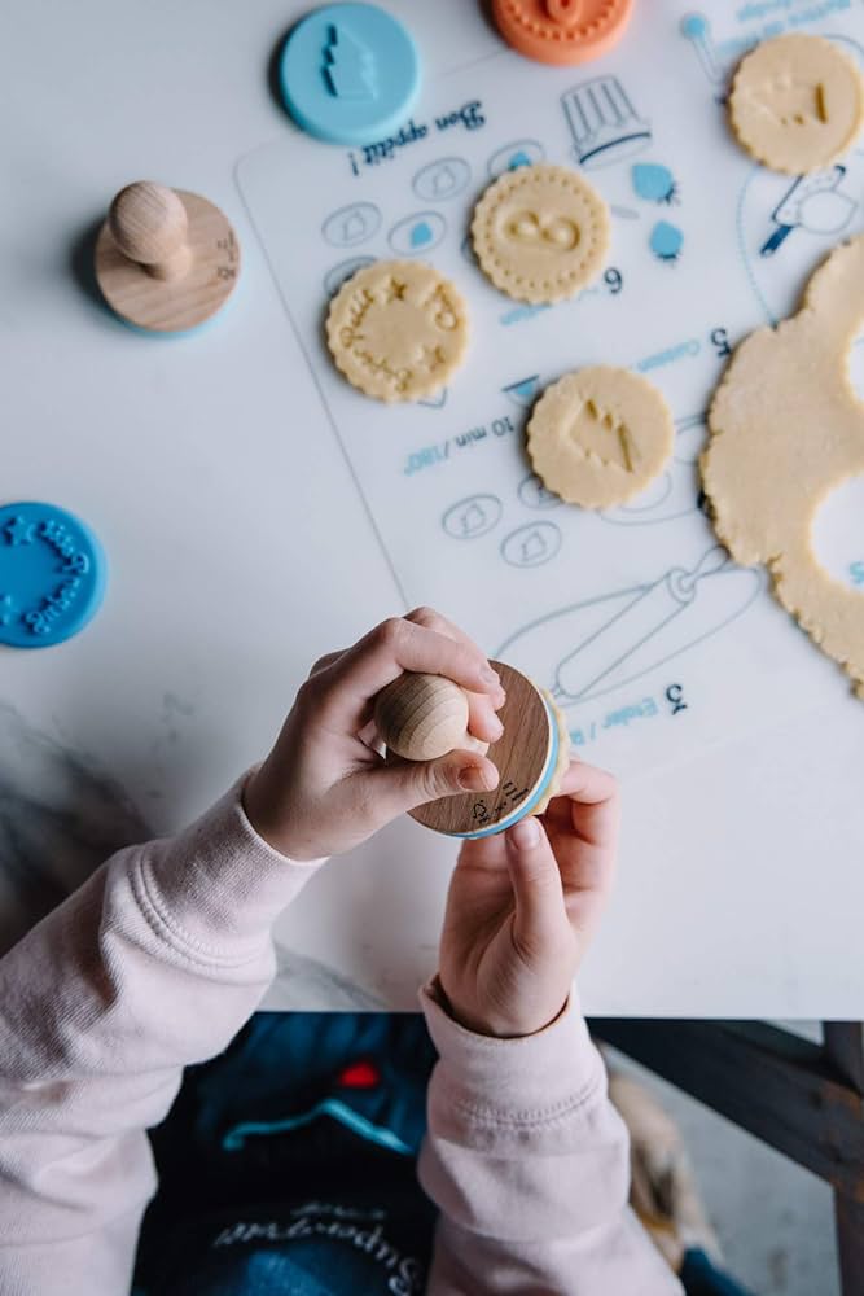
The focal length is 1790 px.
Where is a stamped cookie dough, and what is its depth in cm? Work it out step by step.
Pixel: (398, 329)
Opposite edges: (341, 288), (452, 372)
Span in the image = √((452 - 341)² + (372 - 288)²) = 139 px
Actual span ≈ 6.3 cm
Distance = focal length × actual span / span in the image = 1790 × 6.3 / 139 = 81.1 cm
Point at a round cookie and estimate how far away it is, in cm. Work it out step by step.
Pixel: (600, 436)
Opposite edges: (534, 469), (665, 402)
Span in the image = √((665 - 534)² + (469 - 402)²) = 147 px
Actual span ≈ 6.5 cm
Distance = focal length × actual span / span in the image = 1790 × 6.5 / 147 = 79.1 cm
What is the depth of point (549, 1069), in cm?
77.9
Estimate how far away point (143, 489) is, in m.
0.797
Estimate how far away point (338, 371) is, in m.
0.800
